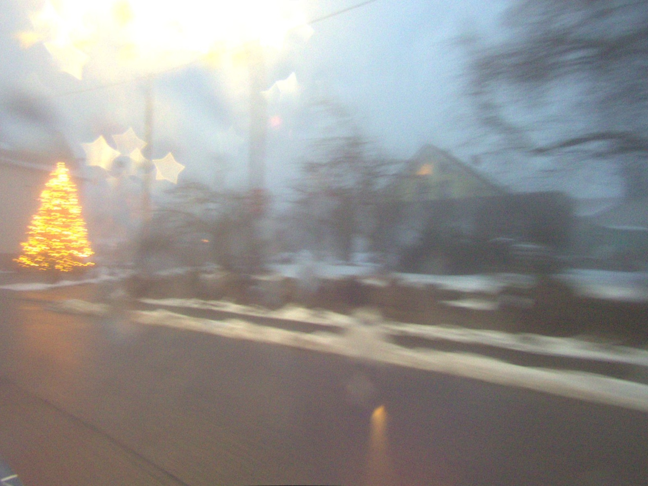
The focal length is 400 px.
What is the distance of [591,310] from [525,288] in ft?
2.93

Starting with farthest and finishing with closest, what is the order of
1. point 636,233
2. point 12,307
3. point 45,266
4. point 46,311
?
point 45,266
point 12,307
point 46,311
point 636,233

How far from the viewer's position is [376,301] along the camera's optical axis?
7.90 metres

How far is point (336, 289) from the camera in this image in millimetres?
8212

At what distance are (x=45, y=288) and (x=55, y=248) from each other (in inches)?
100

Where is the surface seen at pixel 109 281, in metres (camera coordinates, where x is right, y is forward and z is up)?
(-9.59, 17.44, -1.68)

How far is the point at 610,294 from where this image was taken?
5.83 meters

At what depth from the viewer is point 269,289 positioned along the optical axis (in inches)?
361

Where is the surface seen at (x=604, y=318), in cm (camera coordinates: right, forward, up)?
(379, 576, -99)

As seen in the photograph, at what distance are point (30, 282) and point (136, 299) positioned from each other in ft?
37.3

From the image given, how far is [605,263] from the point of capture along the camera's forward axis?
665 centimetres

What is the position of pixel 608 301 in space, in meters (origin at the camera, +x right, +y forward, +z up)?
(3.84, 5.75, -0.76)

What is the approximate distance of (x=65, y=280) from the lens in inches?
642

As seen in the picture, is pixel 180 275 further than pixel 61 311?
Yes

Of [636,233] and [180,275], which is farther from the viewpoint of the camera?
[180,275]

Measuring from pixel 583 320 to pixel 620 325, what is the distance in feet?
1.32

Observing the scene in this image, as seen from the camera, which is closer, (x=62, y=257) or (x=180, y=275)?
(x=180, y=275)

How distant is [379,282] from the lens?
7987mm

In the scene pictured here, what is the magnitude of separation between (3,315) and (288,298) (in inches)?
256

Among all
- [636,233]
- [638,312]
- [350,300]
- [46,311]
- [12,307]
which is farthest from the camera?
[12,307]

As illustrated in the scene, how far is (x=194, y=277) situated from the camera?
10923 mm

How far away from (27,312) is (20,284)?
32.1 ft

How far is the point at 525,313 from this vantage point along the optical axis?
6230 millimetres
